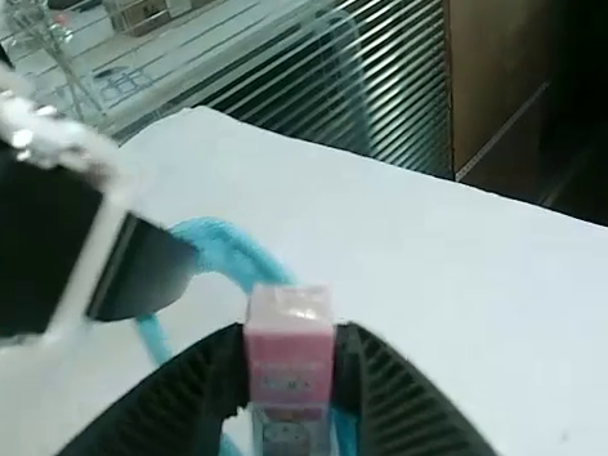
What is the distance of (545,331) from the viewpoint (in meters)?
0.356

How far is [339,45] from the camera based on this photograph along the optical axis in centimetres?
97.4

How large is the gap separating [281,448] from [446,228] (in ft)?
1.060

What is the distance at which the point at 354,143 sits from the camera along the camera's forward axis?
3.620ft

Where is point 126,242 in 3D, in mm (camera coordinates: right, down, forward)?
(-50, 4, 163)

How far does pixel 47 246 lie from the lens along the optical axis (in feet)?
0.480

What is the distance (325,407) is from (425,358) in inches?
9.29

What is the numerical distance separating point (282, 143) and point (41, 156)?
1.373ft

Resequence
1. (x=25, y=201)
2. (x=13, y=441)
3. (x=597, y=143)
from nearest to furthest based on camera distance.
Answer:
(x=25, y=201)
(x=13, y=441)
(x=597, y=143)

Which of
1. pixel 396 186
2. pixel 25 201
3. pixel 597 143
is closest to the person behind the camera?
pixel 25 201

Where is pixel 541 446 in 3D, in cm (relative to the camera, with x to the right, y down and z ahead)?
(12.5, 11.5, 30.4)

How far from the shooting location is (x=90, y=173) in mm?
153

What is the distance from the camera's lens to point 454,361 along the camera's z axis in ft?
1.147

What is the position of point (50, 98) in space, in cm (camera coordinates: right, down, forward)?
(-28.2, -14.4, 65.4)

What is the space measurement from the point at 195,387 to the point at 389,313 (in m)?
0.286

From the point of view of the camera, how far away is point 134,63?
0.715 metres

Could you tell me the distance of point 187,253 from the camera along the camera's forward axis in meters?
0.182

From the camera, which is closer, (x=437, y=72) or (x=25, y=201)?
(x=25, y=201)

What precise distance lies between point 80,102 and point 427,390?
2.170ft

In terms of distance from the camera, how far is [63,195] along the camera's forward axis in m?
0.146

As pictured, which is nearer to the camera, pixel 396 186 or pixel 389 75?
pixel 396 186

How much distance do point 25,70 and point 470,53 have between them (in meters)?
0.906

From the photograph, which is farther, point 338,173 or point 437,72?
point 437,72
